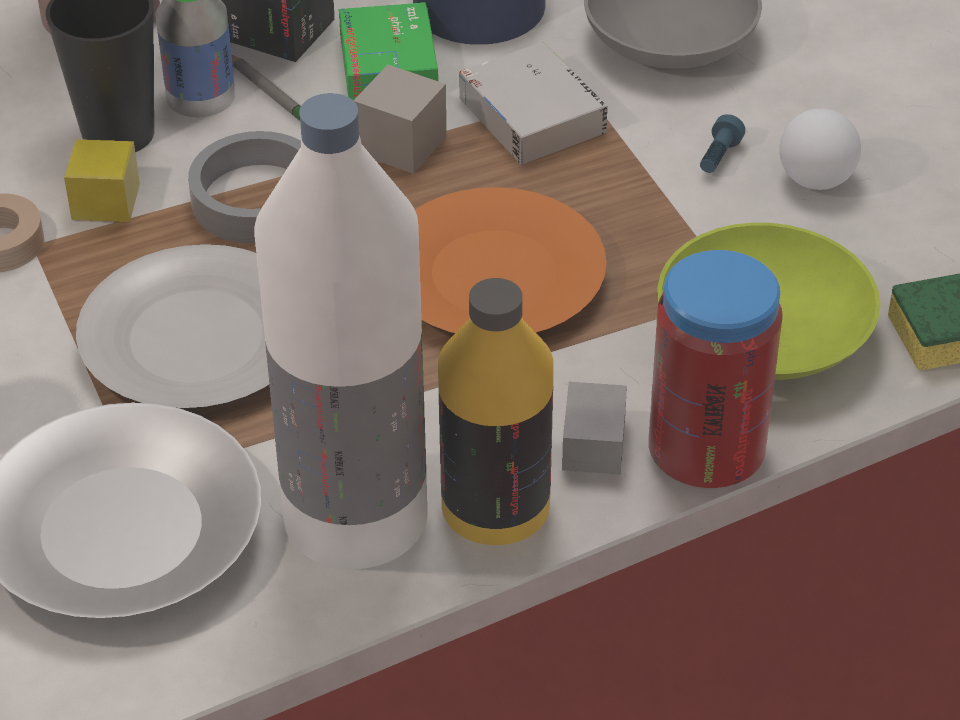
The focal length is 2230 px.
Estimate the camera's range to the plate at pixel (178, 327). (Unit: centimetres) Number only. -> 147
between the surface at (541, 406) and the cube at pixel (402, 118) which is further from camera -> cube at pixel (402, 118)
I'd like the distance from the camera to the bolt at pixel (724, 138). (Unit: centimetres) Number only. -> 159
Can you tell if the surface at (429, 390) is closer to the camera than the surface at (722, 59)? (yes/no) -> yes
